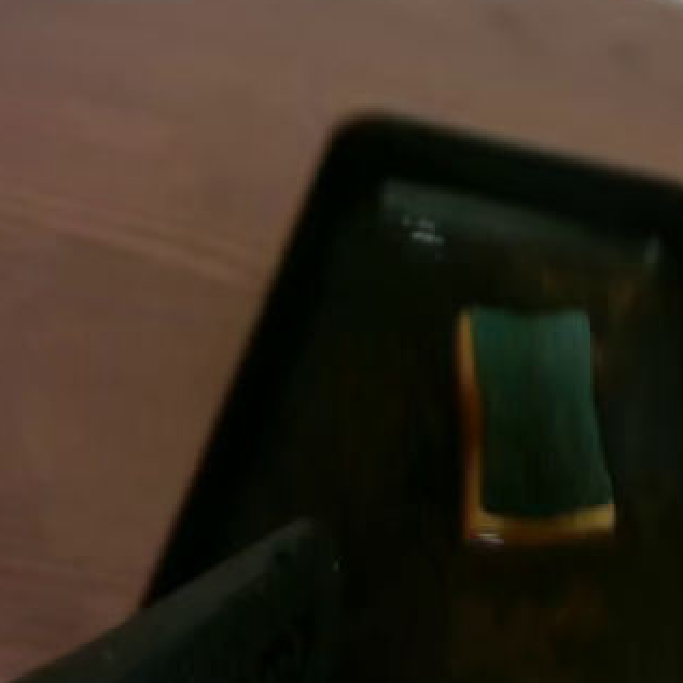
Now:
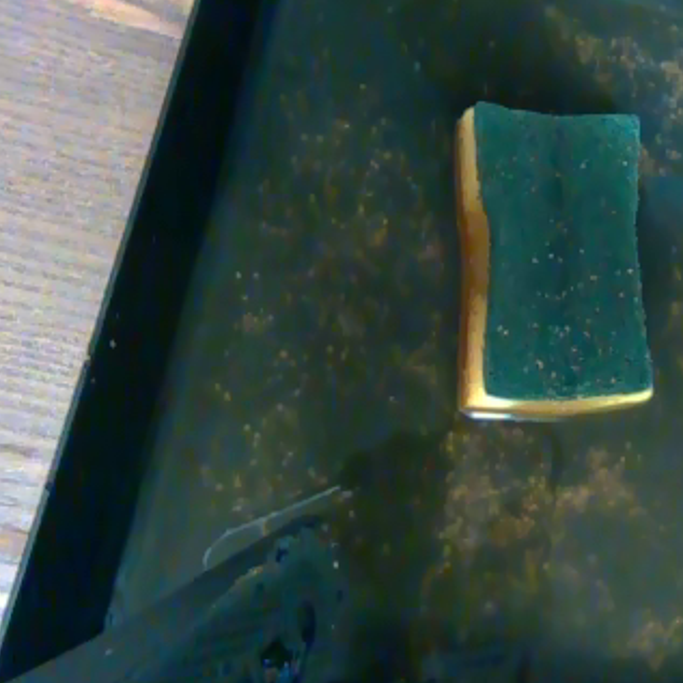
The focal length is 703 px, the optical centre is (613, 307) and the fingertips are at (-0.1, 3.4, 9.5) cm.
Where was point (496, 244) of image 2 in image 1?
[487, 405]
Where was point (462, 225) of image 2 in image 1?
[460, 398]
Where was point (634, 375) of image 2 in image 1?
[597, 496]
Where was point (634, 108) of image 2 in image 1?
[584, 308]
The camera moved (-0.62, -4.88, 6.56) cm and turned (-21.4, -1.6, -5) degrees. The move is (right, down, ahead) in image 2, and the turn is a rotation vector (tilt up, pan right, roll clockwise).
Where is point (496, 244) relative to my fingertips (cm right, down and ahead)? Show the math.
In image 1: (487, 405)
Lens distortion: small
Corrected for the turn = (487, 405) rotated by (21.4, 1.6, 5) degrees = (508, 128)
Parallax in y = 128 - 244 = -116 px
Pixels from centre = 128 - 307 = -179 px
Depth = (focal length * move down - pixels from centre * move ahead) / parallax = (703 * (-4.88) - (-179) * 6.56) / (-116) = (-3430.64 - (-1174.24)) / (-116) = -2256.4 / (-116) = 19.5 cm
Right of the camera = (x - centre x) * depth / focal length = (496 - 613) * 19.5 / 703 = -3.2 cm
Down from the camera = (y - centre y) * depth / focal length = (244 - 307) * 19.5 / 703 = -1.7 cm
Offset = (right, down, depth) - fingertips = (-3.2, -1.7, 19.5) - (-0.1, 3.4, 9.5) = (-3.1, -5.1, 10.0) cm
Would closing now pinch that exact spot? no
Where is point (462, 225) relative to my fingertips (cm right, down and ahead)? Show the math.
In image 1: (460, 398)
Lens distortion: small
Corrected for the turn = (460, 398) rotated by (21.4, 1.6, 5) degrees = (481, 119)
Parallax in y = 119 - 225 = -106 px
Pixels from centre = 119 - 307 = -188 px
Depth = (focal length * move down - pixels from centre * move ahead) / parallax = (703 * (-4.88) - (-188) * 6.56) / (-106) = (-3430.64 - (-1233.28)) / (-106) = -2197.36 / (-106) = 20.7 cm
Right of the camera = (x - centre x) * depth / focal length = (462 - 613) * 20.7 / 703 = -4.4 cm
Down from the camera = (y - centre y) * depth / focal length = (225 - 307) * 20.7 / 703 = -2.4 cm
Offset = (right, down, depth) - fingertips = (-4.4, -2.4, 20.7) - (-0.1, 3.4, 9.5) = (-4.3, -5.8, 11.2) cm
Would closing now pinch that exact spot? no
